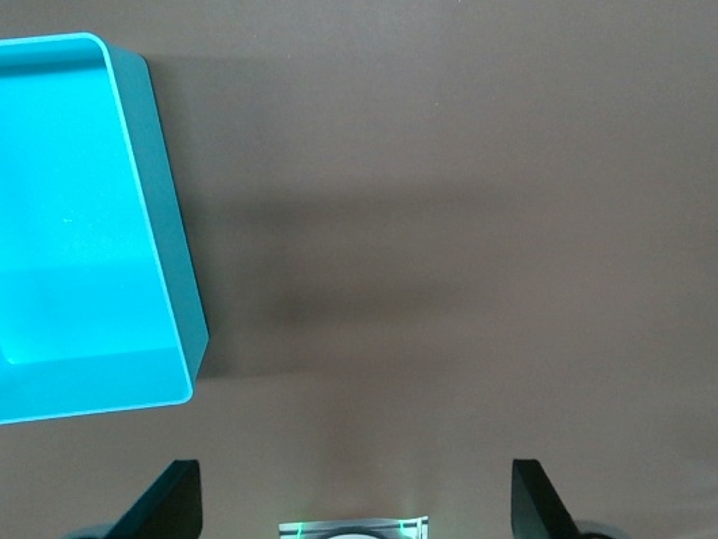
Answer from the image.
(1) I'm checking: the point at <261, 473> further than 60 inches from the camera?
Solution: no
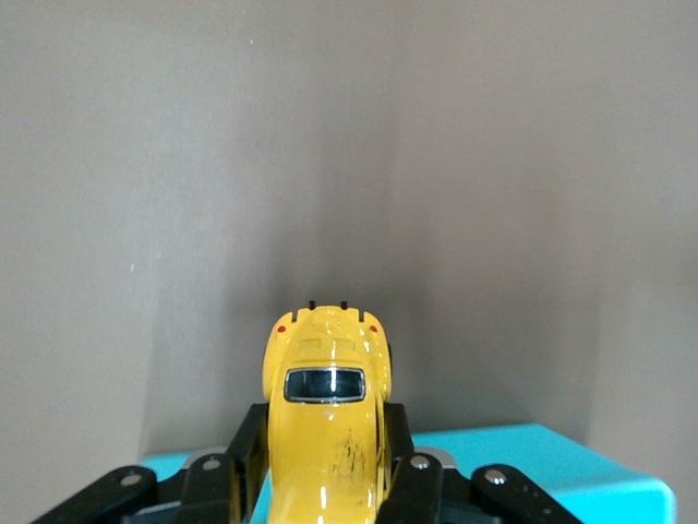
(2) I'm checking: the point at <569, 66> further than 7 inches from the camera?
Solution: yes
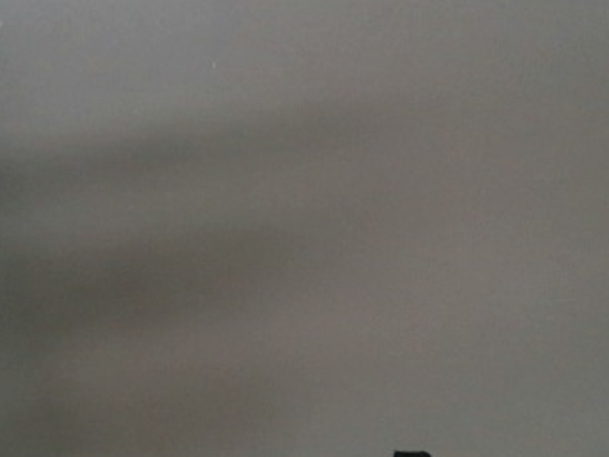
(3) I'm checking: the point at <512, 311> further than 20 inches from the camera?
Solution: yes
